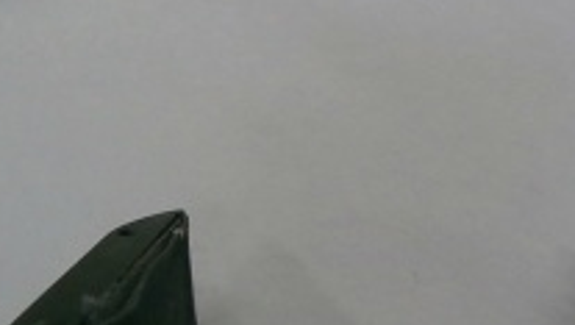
From where the picture was taken, pixel column 226, row 218 is about 121 mm away.
The distance between the lens and pixel column 268, row 287 is 113 mm.
The estimated distance from pixel column 473, row 173 to pixel column 484, row 87 is 23 mm.
